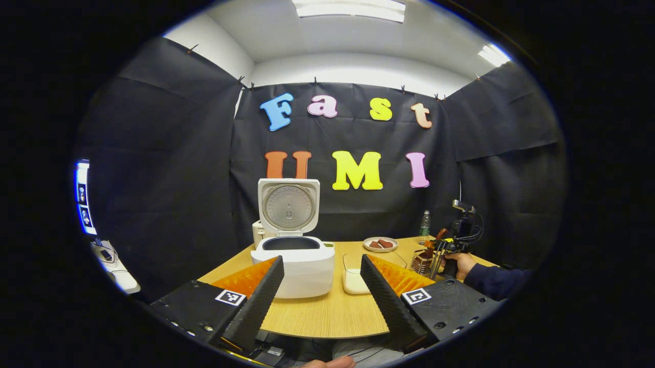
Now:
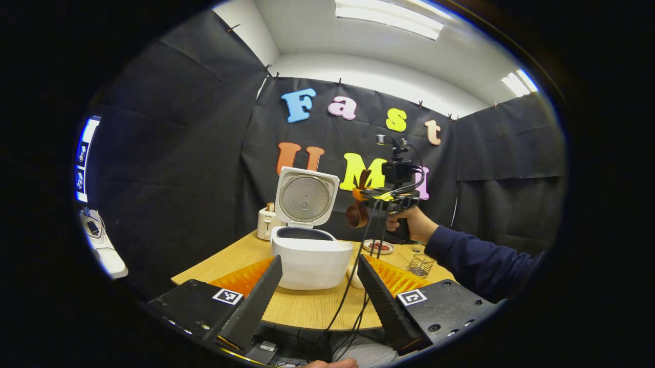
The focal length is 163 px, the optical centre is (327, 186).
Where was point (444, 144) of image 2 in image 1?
[436, 125]
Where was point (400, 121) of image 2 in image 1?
[385, 109]
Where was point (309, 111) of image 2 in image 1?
[290, 116]
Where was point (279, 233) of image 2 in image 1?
[265, 245]
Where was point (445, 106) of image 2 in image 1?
[429, 87]
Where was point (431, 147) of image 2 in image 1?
[422, 131]
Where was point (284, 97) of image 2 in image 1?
[263, 106]
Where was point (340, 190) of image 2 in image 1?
[330, 192]
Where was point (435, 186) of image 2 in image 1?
[434, 171]
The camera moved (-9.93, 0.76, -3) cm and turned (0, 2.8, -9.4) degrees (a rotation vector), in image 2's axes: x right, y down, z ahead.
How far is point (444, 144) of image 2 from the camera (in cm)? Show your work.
Same point in image 1: (436, 125)
Lens distortion: too large to triangulate
Depth: about 113.8 cm
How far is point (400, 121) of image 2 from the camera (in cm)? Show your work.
Same point in image 1: (385, 109)
Lens distortion: too large to triangulate
Depth: about 115.3 cm
